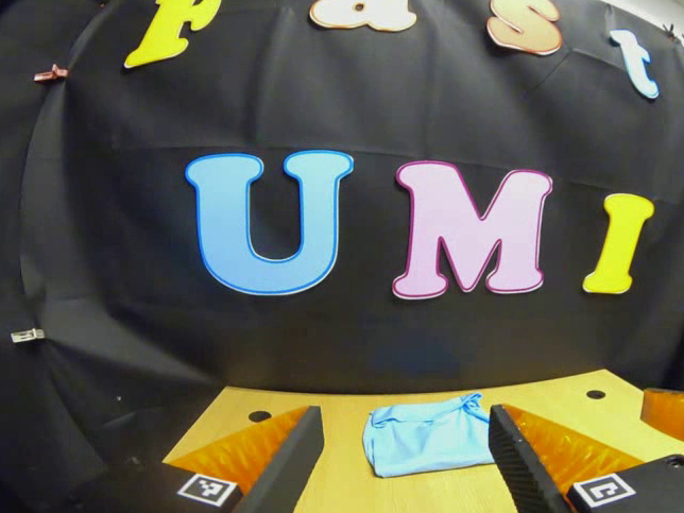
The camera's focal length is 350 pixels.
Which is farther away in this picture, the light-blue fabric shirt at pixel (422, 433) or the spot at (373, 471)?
the light-blue fabric shirt at pixel (422, 433)

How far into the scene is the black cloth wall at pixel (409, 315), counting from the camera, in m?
0.706 meters

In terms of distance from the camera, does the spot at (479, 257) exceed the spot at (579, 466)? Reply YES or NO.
YES

